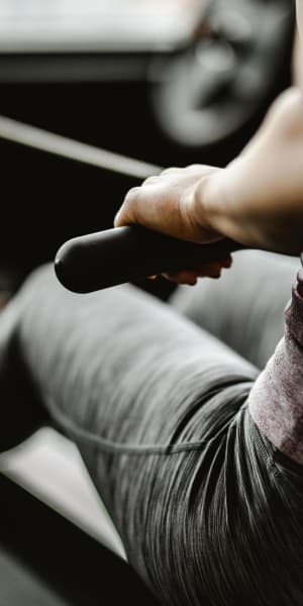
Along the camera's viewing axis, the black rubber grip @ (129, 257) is 0.876m out.
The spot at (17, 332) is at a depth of 1.254m.
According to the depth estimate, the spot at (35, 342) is 1.203m from the camera.
